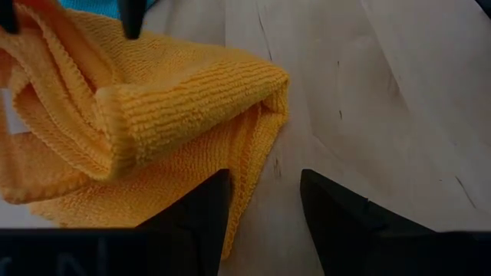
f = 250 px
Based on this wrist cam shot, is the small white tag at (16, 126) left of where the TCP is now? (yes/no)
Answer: yes
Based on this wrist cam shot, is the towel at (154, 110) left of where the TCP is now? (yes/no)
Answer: yes
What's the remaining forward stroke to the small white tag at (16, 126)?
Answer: That'd be 0.6 centimeters.
